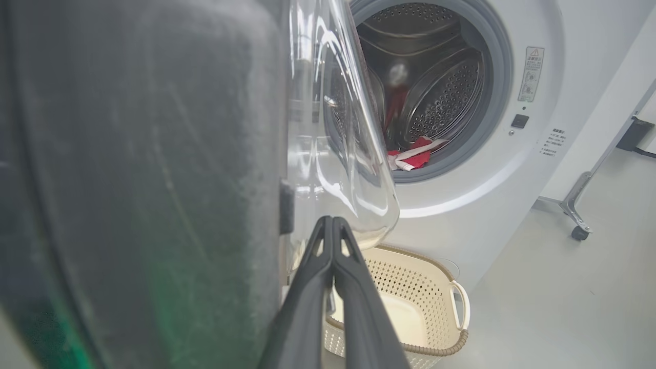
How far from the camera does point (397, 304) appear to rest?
0.623 m

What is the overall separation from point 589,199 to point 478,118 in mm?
1474

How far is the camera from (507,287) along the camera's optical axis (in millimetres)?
731

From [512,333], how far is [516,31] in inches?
25.98

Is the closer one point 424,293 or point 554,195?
point 424,293

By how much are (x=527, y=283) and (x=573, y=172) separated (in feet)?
1.958

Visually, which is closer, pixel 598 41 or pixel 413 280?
pixel 598 41

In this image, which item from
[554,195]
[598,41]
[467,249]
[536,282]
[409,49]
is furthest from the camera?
[554,195]

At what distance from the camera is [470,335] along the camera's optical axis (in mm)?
587

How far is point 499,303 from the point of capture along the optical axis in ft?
2.228

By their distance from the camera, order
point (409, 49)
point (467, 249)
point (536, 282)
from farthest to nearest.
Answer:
point (536, 282)
point (409, 49)
point (467, 249)

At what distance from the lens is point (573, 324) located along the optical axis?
0.650 m

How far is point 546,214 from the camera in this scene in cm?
112.1

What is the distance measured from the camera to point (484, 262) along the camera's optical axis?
571mm

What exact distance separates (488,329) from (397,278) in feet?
0.856

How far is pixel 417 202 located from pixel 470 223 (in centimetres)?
11.5

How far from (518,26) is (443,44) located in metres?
0.332

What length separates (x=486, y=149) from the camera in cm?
45.1

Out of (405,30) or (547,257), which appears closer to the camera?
(405,30)

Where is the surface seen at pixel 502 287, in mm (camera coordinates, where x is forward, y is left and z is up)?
(728, -510, -265)

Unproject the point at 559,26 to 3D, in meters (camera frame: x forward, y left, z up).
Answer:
(0.327, -0.319, 0.238)

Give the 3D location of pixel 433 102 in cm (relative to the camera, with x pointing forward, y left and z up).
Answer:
(71.3, -29.7, 27.2)

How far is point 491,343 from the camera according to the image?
576mm
